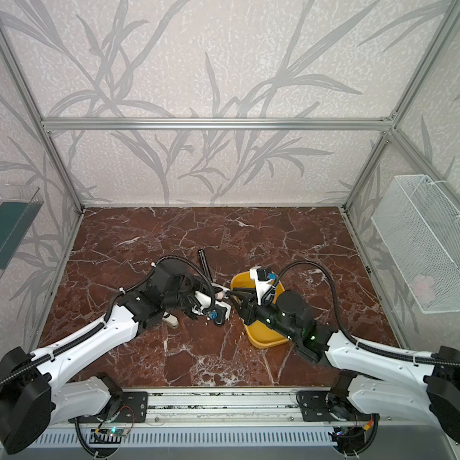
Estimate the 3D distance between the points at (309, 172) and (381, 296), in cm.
53.8
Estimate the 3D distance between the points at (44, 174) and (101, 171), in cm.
20.6
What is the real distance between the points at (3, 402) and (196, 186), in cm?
94.2
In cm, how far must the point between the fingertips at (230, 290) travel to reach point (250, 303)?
10.8
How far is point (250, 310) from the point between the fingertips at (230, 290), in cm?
11.2
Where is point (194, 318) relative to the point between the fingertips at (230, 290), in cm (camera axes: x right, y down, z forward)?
-9.8, 4.7, -10.0
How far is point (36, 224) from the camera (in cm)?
98.0
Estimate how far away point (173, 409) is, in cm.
76.5
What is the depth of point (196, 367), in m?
0.825
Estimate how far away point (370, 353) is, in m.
0.524
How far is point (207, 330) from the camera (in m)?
0.895
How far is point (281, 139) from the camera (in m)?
1.047
